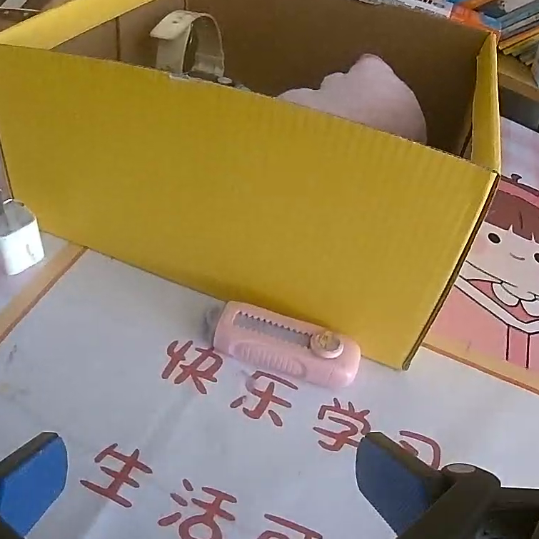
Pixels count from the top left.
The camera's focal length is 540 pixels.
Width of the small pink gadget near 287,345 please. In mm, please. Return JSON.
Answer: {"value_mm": 27}
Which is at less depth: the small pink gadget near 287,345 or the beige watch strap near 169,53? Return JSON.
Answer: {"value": "small pink gadget"}
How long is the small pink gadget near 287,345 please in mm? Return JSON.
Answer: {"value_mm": 71}
